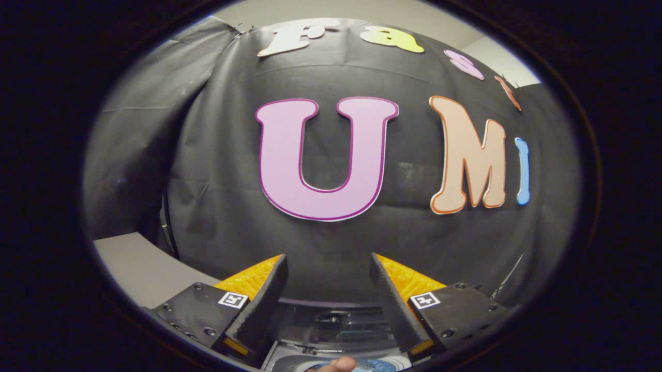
From where this photo was taken, how far away is the spot at pixel (311, 244) in cm?
About 37.7 centimeters

From where this photo was taken, how far away is the spot at pixel (231, 87) in cm?
About 34.5 centimeters

From where this photo was taken, how far away is the spot at pixel (386, 144) in cm?
About 32.5 centimeters

From where this photo was taken, how far away is the spot at pixel (251, 150) in cm?
About 36.6 centimeters

From where this photo was taken, how far away is the spot at pixel (313, 213) in cm?
About 36.6 centimeters

